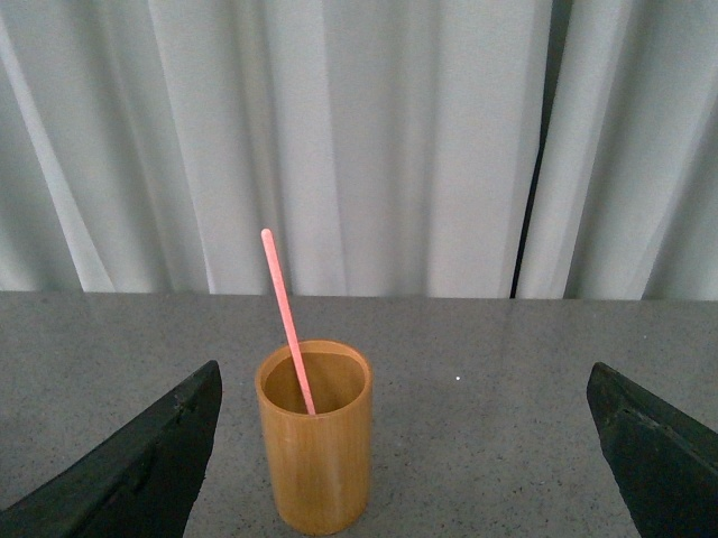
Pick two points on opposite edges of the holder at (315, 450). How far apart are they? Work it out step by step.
Actual span ~ 7.3 cm
Edges: (264, 437), (369, 437)
Apparent span = 369 - 264 = 105 px
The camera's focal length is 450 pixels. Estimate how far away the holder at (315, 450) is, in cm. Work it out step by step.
Depth = focal length * actual span / apparent span = 450 * 7.3 / 105 = 31.3 cm
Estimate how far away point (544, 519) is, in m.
0.35
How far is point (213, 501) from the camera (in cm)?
36.6
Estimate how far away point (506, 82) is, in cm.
48.0
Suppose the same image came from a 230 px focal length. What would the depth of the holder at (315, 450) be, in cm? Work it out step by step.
Depth = focal length * actual span / apparent span = 230 * 7.3 / 105 = 16.0 cm
